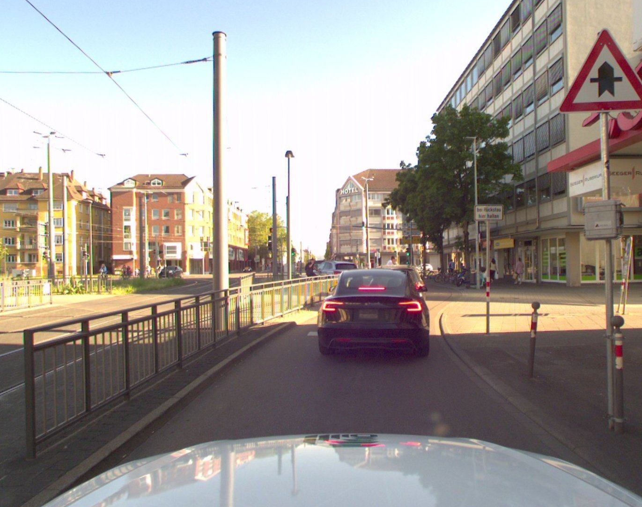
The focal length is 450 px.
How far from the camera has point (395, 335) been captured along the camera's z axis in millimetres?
6824

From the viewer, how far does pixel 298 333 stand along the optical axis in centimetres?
987

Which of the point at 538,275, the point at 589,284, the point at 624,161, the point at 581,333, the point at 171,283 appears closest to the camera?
the point at 624,161

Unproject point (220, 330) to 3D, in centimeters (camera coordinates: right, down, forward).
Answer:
(-173, 133, 793)

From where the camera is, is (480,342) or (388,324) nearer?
(388,324)

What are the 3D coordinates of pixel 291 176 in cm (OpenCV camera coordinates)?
(-82, -219, 1320)

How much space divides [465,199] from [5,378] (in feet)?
89.3

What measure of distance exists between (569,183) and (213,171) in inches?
293

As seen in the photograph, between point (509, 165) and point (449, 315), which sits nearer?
point (449, 315)

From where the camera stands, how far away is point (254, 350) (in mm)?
7969

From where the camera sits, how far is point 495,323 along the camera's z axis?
10782 mm

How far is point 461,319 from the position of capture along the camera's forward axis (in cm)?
1149

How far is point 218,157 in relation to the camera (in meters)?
10.0

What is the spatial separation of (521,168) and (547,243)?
5972mm

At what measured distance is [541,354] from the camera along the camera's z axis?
23.1 feet

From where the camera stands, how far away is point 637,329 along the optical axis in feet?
30.1

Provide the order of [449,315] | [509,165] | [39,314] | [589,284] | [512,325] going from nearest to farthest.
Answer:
[512,325] → [449,315] → [39,314] → [589,284] → [509,165]

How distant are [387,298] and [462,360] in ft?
5.16

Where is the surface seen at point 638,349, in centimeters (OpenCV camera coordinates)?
(510, 152, 708)

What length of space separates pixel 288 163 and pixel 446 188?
18582 millimetres

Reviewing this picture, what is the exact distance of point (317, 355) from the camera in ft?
24.0

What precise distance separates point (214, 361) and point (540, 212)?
2723cm

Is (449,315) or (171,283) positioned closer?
(449,315)
